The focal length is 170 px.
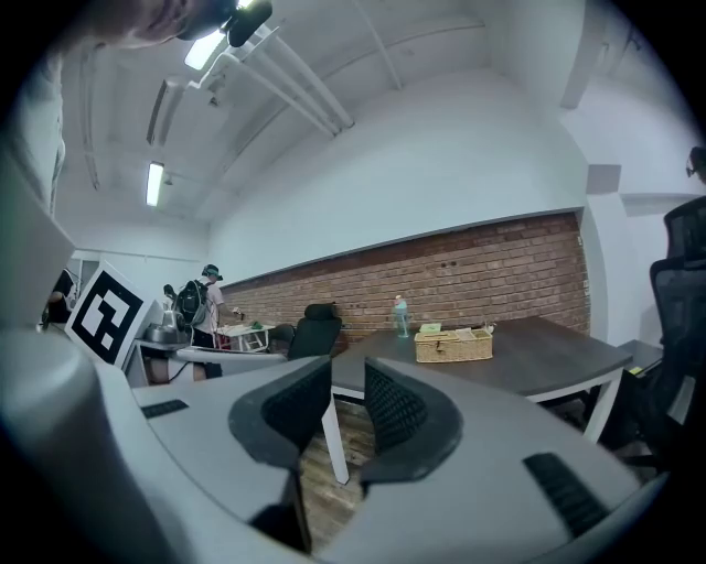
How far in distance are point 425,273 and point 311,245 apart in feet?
3.417

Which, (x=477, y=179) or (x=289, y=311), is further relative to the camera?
(x=289, y=311)

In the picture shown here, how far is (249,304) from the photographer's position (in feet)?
7.690

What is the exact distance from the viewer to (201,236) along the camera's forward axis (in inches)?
125.95

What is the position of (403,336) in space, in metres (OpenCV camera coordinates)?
(0.327, 0.381, 1.024)

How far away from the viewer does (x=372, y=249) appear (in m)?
1.393

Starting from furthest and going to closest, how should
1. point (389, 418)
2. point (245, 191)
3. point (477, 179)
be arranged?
1. point (245, 191)
2. point (477, 179)
3. point (389, 418)

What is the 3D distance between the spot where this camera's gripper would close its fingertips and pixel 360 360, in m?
0.719

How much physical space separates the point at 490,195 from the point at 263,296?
2650 mm

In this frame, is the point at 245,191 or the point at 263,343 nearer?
the point at 263,343

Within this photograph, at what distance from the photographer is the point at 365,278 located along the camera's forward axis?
141.3 cm

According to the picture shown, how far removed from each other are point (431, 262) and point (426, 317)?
1.345ft

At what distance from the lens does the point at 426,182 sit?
3.464ft

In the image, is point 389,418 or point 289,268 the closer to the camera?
point 389,418

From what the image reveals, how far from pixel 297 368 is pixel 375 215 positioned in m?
1.294

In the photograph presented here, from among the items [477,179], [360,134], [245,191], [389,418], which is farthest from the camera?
[245,191]

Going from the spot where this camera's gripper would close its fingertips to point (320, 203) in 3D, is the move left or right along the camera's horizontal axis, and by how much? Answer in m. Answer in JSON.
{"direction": "left", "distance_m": 0.307}

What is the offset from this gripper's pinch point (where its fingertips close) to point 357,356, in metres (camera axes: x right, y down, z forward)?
(0.033, 0.344, 0.689)

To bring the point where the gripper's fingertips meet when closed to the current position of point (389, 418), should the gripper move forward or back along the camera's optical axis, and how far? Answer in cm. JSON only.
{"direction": "back", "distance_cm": 3.0}

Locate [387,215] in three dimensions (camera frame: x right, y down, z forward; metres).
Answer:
(0.263, -0.473, 1.195)

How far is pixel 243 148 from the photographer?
1.698 meters

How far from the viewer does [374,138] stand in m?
1.265

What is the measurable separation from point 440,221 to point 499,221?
0.450 meters

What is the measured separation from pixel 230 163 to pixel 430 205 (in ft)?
9.346

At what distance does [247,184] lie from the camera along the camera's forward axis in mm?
2394

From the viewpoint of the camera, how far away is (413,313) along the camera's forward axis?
1205 millimetres

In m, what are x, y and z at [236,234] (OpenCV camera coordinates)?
(-1.960, -0.745, 2.434)
